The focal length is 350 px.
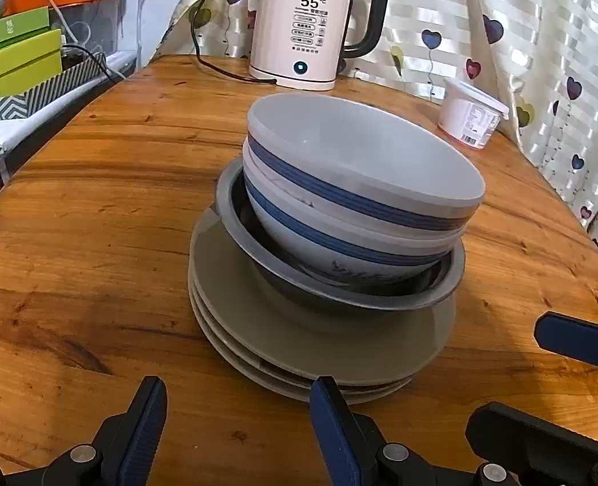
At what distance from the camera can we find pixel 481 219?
0.336 metres

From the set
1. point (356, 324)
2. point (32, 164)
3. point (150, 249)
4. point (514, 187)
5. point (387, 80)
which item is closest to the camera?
point (356, 324)

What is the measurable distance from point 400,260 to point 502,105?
519 mm

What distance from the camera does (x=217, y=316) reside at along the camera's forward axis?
0.470 ft

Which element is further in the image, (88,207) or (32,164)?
(32,164)

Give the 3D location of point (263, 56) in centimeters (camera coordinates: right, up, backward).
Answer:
(-4.2, 29.5, -49.6)

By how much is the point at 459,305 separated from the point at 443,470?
0.589ft

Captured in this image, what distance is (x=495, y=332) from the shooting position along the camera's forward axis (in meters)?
0.222

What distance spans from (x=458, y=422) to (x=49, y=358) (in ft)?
0.735

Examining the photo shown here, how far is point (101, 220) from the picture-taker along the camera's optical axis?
0.718 ft

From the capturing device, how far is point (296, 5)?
43.0 centimetres

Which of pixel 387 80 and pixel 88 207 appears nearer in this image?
pixel 88 207

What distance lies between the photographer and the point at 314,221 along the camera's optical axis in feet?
0.408

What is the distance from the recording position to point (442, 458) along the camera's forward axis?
5.78 inches

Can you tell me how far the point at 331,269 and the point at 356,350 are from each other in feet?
0.131

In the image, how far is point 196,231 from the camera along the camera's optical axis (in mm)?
179

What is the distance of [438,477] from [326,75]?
0.558 metres

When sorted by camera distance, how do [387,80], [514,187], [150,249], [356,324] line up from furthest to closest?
1. [387,80]
2. [514,187]
3. [150,249]
4. [356,324]

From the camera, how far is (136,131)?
325mm

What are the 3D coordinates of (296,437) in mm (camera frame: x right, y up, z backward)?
(1, -88, -142)

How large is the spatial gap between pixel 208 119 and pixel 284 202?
11.16 inches

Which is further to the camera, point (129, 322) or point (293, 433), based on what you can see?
point (129, 322)

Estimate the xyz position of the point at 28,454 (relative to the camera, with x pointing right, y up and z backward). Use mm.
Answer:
(-118, -92, -100)
